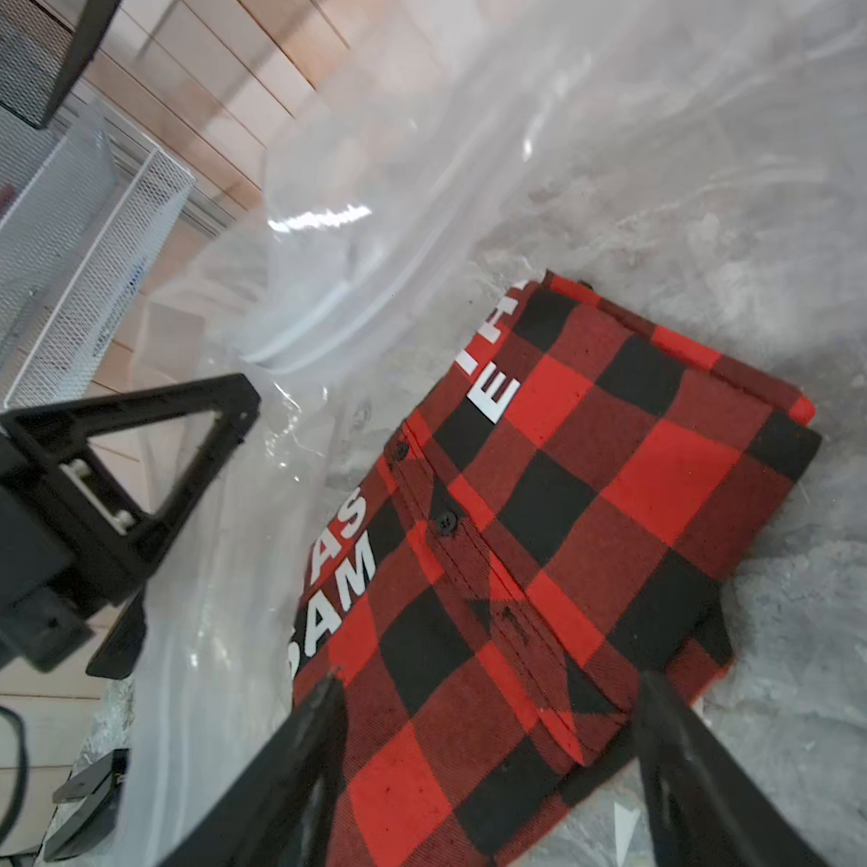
Compute the distance between the fingertips and the red plaid cloth at 524,558. Give it in inches. Return JSON.
Answer:
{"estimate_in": 5.0}
